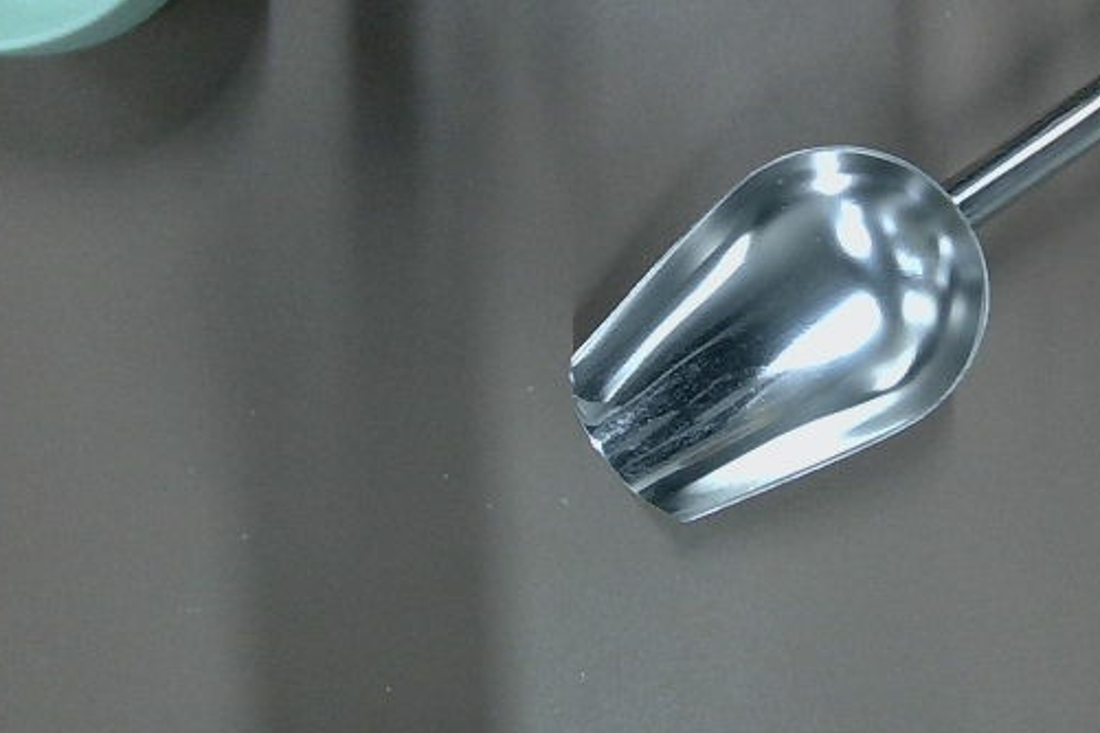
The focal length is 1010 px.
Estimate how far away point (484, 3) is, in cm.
36.9
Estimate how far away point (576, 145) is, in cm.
37.1
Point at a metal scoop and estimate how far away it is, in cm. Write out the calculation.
Position in the image: (787, 330)
Opposite edges: (860, 148), (961, 377)
Size in the image = √((961 - 860)² + (377 - 148)²) = 250 px
Real size ≈ 8.3 cm
Depth = focal length · real size / size in the image = 1010 · 8.3 / 250 = 33.5 cm
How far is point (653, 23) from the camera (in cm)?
37.1
